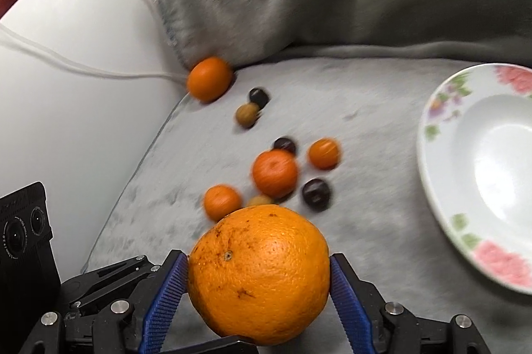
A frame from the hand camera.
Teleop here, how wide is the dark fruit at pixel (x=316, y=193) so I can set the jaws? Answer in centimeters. 2.4 cm.
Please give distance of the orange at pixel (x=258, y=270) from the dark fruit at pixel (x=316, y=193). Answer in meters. 0.104 m.
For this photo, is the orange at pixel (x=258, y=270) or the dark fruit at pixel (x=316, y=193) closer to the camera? The orange.
